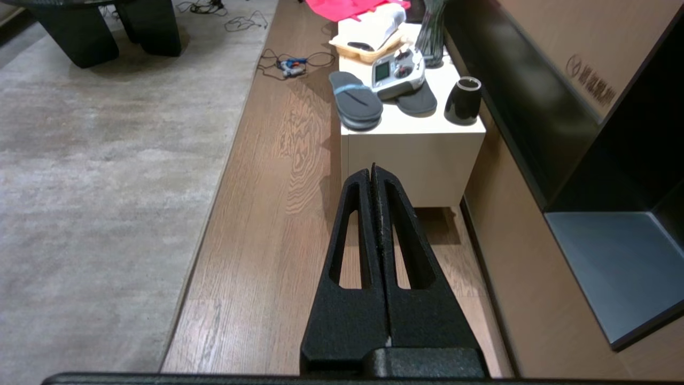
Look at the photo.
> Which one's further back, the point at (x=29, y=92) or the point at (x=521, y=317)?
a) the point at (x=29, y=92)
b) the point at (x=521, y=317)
a
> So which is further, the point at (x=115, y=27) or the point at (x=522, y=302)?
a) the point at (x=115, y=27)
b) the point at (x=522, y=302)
a
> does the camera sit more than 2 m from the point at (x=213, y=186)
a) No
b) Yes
a
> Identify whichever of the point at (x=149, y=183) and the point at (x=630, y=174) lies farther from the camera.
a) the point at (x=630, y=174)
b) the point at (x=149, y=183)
b
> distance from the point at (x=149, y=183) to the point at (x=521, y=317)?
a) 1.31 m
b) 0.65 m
a
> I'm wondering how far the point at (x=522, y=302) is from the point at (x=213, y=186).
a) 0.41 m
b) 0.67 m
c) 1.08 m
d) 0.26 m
c
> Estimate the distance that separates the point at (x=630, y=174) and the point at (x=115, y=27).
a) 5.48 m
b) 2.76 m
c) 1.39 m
b
